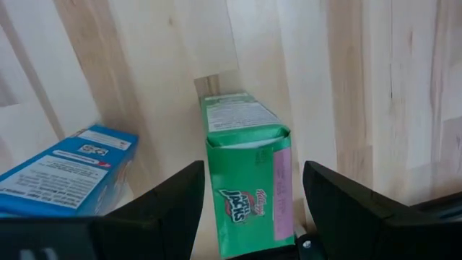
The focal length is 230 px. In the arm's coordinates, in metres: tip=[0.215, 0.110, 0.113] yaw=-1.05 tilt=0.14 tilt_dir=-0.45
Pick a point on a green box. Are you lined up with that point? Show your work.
Green box: at (247, 141)
Going straight down, the gripper lands at: (255, 171)
Error right in the picture ≈ -0.004 m
Error up in the picture ≈ 0.016 m
Picture right, in the arm's axes = (cos(yaw), sin(yaw)) = (cos(-1.05), sin(-1.05)) = (0.498, -0.867)
Picture up, in the arm's axes = (-sin(yaw), cos(yaw)) = (0.867, 0.498)
Move = error right * picture right + error up * picture up = -0.004 * (0.498, -0.867) + 0.016 * (0.867, 0.498) = (0.012, 0.011) m
Target = tip + move = (0.215, 0.110) + (0.012, 0.011) = (0.227, 0.121) m
Length of the move = sqrt(0.012^2 + 0.011^2) = 0.016 m
Lined up (within 0.02 m)? 0.016 < 0.02, so yes
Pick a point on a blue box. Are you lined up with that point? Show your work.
Blue box: at (66, 183)
Going straight down, the gripper lands at: (255, 171)
Error right in the picture ≈ -0.099 m
Error up in the picture ≈ -0.014 m
Picture right, in the arm's axes = (cos(yaw), sin(yaw)) = (cos(-1.05), sin(-1.05)) = (0.498, -0.867)
Picture up, in the arm's axes = (-sin(yaw), cos(yaw)) = (0.867, 0.498)
Move = error right * picture right + error up * picture up = -0.099 * (0.498, -0.867) + (-0.014) * (0.867, 0.498) = (-0.061, 0.079) m
Target = tip + move = (0.215, 0.110) + (-0.061, 0.079) = (0.154, 0.189) m
Length of the move = sqrt((-0.061)^2 + 0.079^2) = 0.100 m
Lined up (within 0.02 m)? 0.100 >= 0.02, so no
